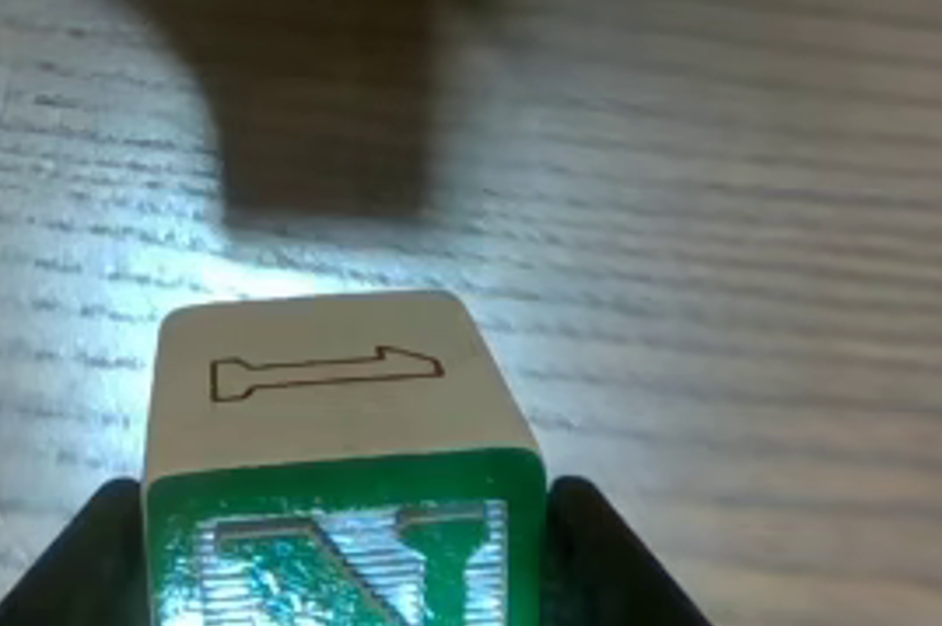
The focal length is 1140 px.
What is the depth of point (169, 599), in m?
0.081
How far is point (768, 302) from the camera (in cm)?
14.1
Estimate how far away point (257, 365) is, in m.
0.097
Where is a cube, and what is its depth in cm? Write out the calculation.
Location: (341, 459)
Endpoints: (148, 535), (541, 535)
Span in pixels = 541 - 148 = 393 px
True span ~ 2.8 cm
Depth = focal length * true span / span in pixels = 1140 * 2.8 / 393 = 8.1 cm
